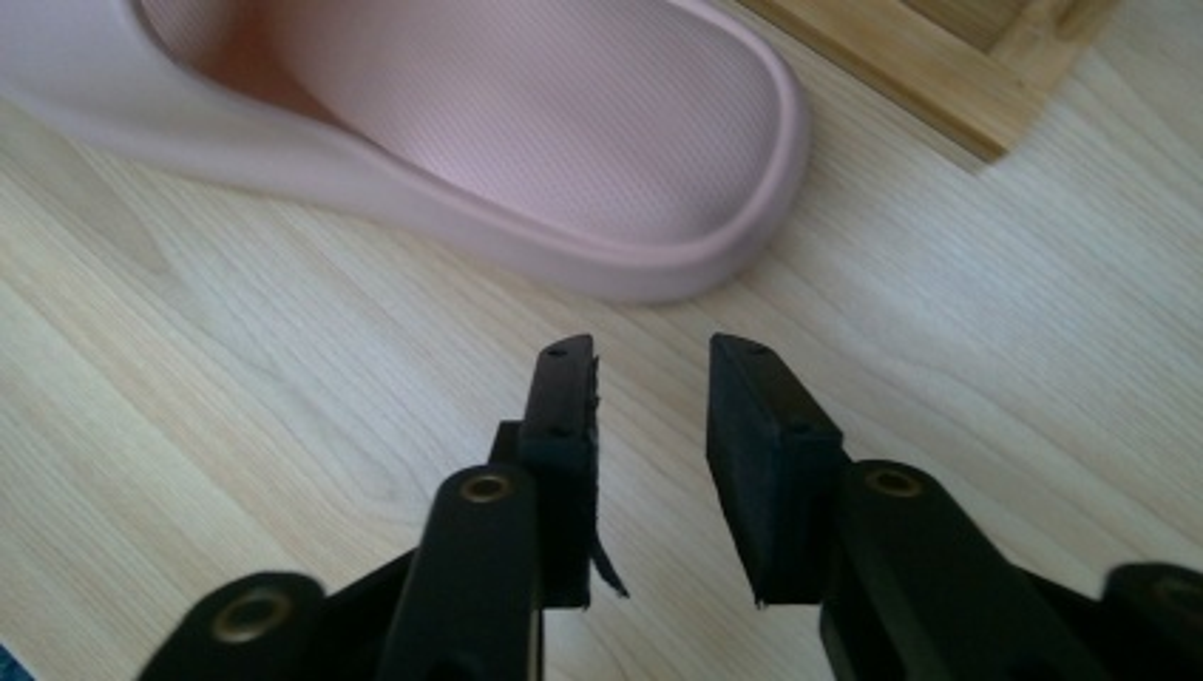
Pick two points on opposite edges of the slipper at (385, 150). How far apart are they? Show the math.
Physical size: about 20.6 cm
Endpoints: (109, 150), (807, 150)
Size in the image = 807 - 109 = 698 px
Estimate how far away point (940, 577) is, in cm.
5.6
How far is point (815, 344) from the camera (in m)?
0.18
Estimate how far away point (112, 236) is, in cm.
20.4
